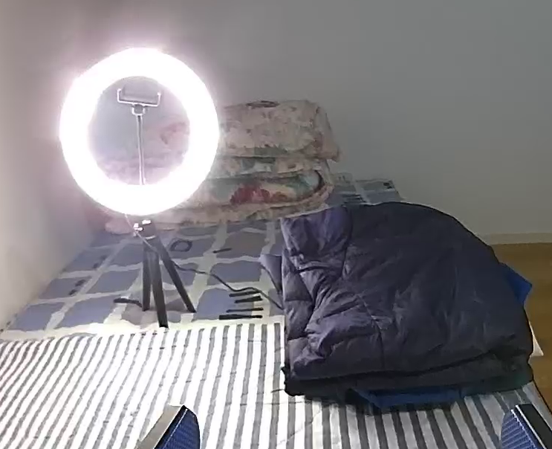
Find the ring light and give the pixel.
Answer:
(138, 131)

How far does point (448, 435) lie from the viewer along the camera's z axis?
45.0cm

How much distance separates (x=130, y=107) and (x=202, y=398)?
0.426 m

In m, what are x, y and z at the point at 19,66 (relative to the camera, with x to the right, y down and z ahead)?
(-0.711, -0.447, 1.065)

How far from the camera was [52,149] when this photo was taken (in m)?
1.264

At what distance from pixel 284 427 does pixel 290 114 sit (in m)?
0.950

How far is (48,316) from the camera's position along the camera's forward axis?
2.846 feet

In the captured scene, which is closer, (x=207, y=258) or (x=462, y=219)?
(x=207, y=258)

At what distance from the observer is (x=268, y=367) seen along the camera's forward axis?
60.7 cm

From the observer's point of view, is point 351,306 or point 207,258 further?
point 207,258

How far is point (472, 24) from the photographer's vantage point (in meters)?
1.464

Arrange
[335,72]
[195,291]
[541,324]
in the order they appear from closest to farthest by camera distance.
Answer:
[195,291] < [541,324] < [335,72]

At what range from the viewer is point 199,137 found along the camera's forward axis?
68.5cm

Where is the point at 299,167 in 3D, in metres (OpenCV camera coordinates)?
(0.065, -0.163, 1.313)

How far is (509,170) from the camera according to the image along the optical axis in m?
1.643

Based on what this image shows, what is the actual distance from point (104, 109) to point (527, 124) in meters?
1.535

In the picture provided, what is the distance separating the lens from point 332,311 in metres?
0.481

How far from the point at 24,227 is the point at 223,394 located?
798 mm
